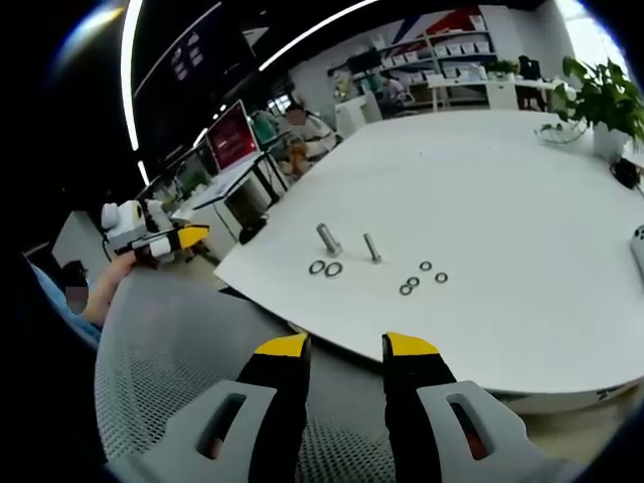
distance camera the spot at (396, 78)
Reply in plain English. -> Roughly 430 cm.
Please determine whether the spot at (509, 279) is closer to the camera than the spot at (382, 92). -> yes
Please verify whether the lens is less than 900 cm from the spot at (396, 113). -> yes
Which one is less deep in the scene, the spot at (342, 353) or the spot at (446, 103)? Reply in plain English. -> The spot at (342, 353).
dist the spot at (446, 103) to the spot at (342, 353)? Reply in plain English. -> They're about 559 cm apart.
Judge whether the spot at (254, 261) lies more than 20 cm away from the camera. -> yes
